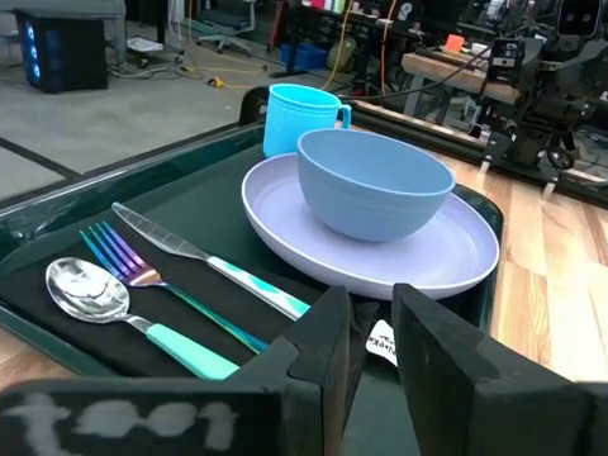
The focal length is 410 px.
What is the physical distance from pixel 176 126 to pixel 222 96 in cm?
96.1

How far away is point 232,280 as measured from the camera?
0.321 m

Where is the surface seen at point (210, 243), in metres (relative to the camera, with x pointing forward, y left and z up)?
(0.367, 0.081, -0.014)

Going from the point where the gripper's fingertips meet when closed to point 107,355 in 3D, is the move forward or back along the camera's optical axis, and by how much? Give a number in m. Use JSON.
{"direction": "forward", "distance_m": 0.133}

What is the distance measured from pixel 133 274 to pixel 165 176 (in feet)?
0.540

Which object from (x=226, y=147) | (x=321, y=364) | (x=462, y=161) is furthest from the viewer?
(x=462, y=161)

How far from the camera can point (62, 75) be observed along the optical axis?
314.1 cm

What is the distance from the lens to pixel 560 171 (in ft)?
2.159

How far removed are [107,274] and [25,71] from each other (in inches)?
144.88

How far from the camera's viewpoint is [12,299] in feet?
0.857

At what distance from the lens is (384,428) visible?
24.0cm

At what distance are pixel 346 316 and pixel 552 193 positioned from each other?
2.338 ft

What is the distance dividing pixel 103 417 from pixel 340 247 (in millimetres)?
351

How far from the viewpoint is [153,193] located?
423 millimetres

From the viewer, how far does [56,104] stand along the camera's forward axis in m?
3.011

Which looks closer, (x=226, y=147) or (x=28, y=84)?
(x=226, y=147)

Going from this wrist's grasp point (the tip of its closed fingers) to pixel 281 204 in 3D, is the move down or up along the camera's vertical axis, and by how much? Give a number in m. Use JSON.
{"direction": "up", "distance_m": 0.044}

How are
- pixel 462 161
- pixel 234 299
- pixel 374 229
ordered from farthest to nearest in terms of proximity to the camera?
pixel 462 161
pixel 374 229
pixel 234 299

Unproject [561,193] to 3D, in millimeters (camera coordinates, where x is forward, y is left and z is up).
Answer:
(662, -439, 60)

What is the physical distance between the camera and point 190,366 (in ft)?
0.806

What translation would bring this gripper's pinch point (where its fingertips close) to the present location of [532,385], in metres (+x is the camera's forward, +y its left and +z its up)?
(-0.054, -0.013, -0.002)

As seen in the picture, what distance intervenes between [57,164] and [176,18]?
10.390 feet

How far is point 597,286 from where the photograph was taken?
16.63 inches

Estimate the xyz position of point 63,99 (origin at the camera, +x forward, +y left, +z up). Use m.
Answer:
(3.136, 1.747, 0.940)

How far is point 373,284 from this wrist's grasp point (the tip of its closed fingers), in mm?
198

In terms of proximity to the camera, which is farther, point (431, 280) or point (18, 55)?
point (18, 55)
